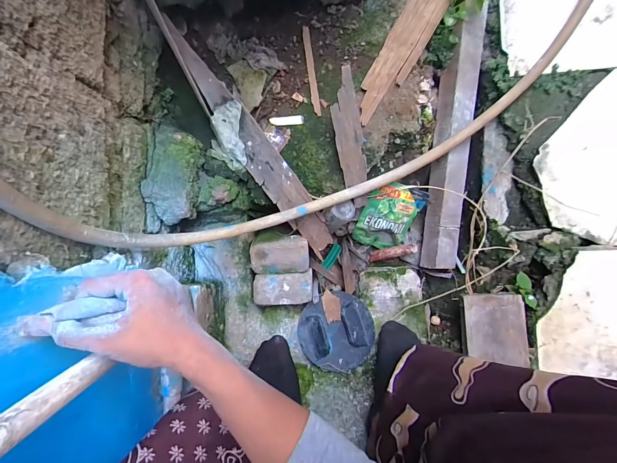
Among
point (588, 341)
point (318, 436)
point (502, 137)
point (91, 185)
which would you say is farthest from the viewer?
point (502, 137)

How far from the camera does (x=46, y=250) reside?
0.315 m

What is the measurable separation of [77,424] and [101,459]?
73 millimetres

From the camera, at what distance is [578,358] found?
490 millimetres

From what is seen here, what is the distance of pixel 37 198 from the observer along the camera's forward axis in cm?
30.8

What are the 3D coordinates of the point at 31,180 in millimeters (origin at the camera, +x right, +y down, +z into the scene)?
(-266, -49, 301)

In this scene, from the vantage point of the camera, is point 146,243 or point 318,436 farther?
point 146,243

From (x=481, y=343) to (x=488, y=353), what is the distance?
0.017 meters

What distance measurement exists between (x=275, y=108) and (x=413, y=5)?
283 mm

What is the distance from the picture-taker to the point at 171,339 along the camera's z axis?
0.278 metres

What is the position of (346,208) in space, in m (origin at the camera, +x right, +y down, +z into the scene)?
(0.069, -0.042, 0.563)

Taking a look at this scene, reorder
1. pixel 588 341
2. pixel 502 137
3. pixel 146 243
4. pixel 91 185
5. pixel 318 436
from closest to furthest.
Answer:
pixel 318 436
pixel 91 185
pixel 146 243
pixel 588 341
pixel 502 137

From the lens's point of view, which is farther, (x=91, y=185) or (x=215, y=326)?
(x=215, y=326)

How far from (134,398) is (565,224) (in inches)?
27.76

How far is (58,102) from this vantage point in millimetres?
336

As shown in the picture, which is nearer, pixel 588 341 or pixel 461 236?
pixel 588 341

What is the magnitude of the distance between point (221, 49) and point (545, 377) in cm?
63.4

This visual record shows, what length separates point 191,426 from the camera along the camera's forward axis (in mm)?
345

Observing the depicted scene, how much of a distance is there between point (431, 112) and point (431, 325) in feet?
1.284

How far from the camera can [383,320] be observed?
0.579m

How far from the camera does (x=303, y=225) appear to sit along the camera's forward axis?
583mm

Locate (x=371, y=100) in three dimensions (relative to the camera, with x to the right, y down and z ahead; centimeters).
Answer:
(10.7, -22.2, 53.0)

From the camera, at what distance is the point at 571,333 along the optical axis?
492 mm
